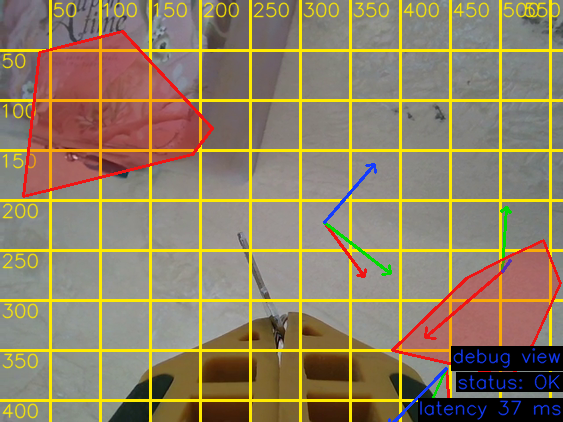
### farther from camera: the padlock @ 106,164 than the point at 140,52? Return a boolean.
true

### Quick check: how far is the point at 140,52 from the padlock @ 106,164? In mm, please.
109 mm

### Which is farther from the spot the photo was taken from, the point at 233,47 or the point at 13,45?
the point at 13,45

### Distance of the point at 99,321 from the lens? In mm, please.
286 mm

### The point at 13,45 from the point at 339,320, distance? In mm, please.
292 mm

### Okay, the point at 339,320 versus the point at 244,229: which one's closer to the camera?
the point at 339,320

